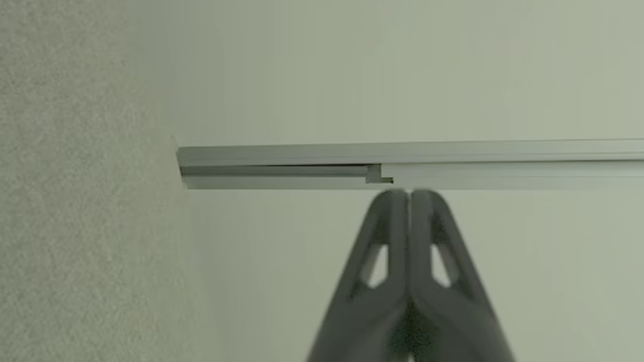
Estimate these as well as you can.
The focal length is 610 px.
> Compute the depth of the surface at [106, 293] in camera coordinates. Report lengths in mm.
About 326 millimetres.
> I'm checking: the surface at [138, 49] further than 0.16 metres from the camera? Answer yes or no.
yes
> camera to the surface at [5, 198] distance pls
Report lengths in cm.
Close to 26 centimetres.
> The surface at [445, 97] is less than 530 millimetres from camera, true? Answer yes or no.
no
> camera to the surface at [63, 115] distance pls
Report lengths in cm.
Maybe 30 centimetres.
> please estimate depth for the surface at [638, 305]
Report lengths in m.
About 0.80 metres.
